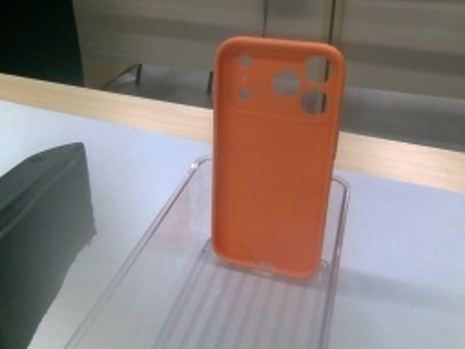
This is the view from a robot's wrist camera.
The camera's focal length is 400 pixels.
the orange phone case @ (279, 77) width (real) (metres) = 0.075
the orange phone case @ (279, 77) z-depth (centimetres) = 23.1
